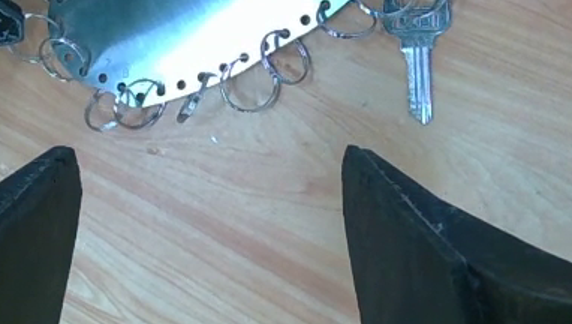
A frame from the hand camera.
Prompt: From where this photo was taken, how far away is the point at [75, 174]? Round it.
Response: about 14 cm

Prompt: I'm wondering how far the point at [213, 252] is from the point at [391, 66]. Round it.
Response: about 10 cm

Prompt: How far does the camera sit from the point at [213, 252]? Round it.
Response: about 27 cm

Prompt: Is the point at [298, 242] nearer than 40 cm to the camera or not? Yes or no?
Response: yes

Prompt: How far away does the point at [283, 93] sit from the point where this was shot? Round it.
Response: about 26 cm

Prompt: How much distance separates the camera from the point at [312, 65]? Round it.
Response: about 26 cm

